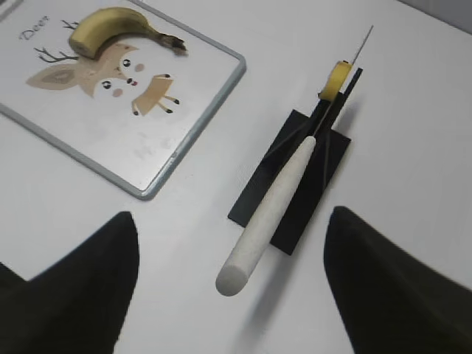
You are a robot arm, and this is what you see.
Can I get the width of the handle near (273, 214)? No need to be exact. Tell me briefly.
Measured across, the handle near (273, 214) comes to 19 millimetres.
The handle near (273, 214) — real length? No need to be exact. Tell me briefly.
The span of the handle near (273, 214) along its longest direction is 132 millimetres.
